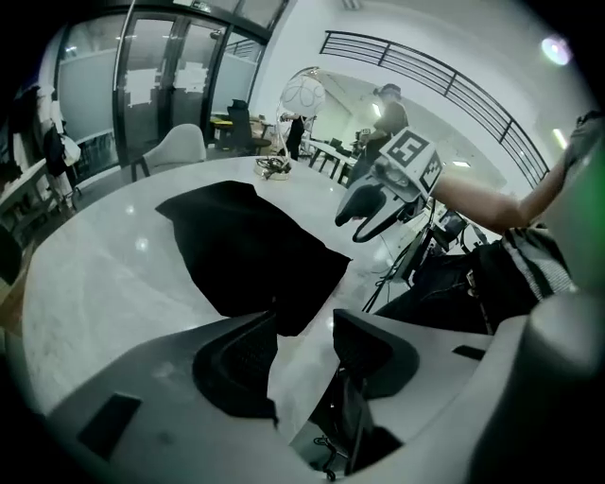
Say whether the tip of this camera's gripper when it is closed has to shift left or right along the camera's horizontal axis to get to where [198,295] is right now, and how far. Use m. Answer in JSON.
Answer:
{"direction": "left", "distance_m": 0.169}

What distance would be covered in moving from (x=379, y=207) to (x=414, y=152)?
96mm

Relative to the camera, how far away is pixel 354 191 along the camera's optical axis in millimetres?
246

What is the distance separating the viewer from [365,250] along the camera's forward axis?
0.399 m

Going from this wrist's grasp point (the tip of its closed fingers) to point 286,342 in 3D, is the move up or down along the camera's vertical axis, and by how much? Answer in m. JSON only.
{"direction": "down", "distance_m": 0.092}

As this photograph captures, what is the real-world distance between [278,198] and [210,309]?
13.47 inches

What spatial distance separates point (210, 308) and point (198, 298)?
2.5cm

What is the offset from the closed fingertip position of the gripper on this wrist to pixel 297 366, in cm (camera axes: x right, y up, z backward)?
(-2.0, -12.0, -5.1)

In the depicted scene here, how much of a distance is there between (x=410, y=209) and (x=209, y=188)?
0.369m

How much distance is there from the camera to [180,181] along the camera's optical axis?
0.323m

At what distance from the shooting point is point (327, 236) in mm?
380

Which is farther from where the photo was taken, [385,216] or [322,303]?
[322,303]

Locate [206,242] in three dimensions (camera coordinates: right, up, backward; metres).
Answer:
(-0.156, -0.001, -0.198)

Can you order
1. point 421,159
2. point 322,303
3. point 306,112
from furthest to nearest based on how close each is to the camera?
point 306,112, point 322,303, point 421,159

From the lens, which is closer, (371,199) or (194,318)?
(194,318)

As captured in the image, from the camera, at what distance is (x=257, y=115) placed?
2392 mm

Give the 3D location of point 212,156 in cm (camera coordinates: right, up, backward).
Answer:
(-169.2, 154.4, -208.4)

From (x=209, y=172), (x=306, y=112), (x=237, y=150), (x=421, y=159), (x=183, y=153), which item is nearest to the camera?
(x=421, y=159)

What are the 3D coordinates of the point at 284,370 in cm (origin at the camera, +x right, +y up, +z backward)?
(-2.9, -17.3, -15.3)

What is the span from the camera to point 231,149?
96.31 inches

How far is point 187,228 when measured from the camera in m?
0.190

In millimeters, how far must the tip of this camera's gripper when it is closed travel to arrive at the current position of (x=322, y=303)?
147

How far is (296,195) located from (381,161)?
322 mm

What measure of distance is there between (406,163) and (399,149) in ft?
0.097

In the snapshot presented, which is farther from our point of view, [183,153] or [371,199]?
[183,153]

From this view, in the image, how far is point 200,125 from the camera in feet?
6.107

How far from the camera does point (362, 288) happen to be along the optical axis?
29.8 cm
